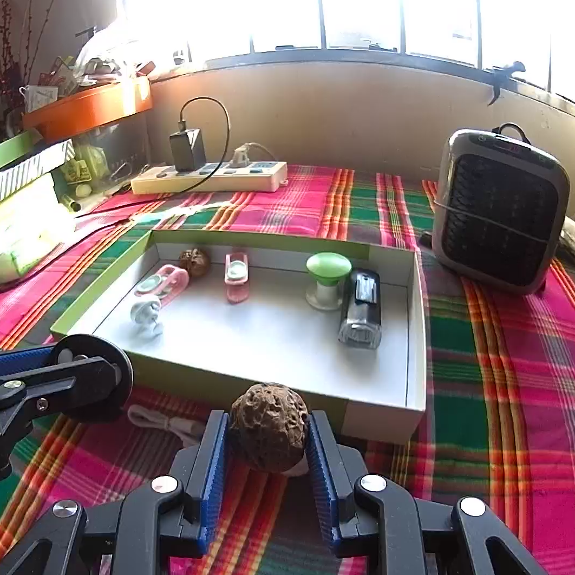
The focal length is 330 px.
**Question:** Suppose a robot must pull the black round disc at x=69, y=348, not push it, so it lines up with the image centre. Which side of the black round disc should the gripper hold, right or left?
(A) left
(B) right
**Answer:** (B) right

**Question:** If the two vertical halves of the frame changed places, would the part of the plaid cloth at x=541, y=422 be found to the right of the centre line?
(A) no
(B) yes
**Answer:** (A) no

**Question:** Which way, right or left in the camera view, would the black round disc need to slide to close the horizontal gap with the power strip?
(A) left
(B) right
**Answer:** (B) right

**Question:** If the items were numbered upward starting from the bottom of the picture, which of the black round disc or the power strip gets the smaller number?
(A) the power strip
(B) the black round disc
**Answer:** (B) the black round disc

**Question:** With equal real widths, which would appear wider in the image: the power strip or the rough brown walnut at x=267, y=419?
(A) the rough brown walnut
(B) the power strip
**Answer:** (A) the rough brown walnut

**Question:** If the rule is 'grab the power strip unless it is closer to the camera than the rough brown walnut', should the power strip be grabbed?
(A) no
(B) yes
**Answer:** (B) yes

